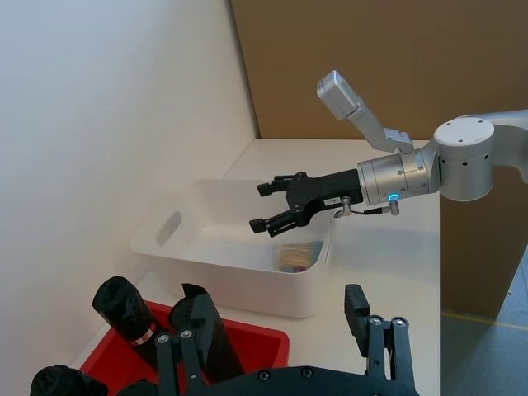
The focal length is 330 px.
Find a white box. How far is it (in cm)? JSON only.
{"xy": [199, 241], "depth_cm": 64.4}
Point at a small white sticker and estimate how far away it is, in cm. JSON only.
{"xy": [332, 201], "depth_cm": 41.1}
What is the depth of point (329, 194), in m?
0.406
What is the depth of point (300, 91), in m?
0.844
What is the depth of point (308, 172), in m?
0.778
